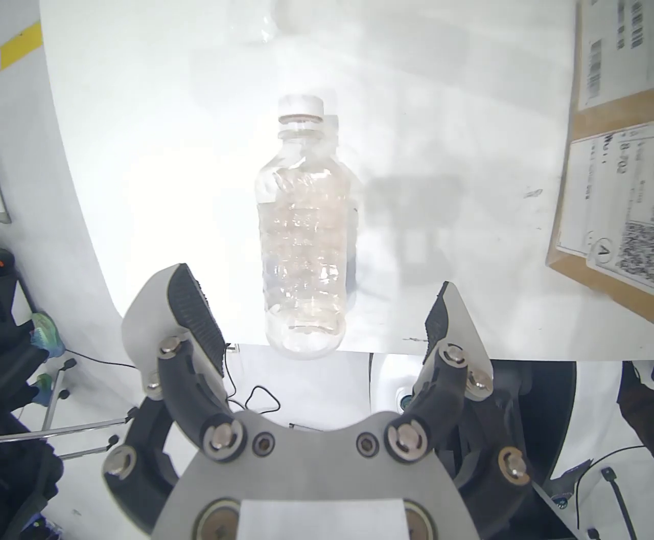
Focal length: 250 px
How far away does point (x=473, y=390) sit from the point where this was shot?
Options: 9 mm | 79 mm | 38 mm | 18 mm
79 mm
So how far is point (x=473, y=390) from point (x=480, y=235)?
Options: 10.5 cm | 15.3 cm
15.3 cm
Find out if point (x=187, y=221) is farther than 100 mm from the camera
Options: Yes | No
Yes
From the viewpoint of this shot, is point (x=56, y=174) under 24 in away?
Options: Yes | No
No
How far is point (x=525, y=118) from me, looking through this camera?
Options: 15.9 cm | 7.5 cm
15.9 cm
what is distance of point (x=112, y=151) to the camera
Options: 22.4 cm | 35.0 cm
22.4 cm
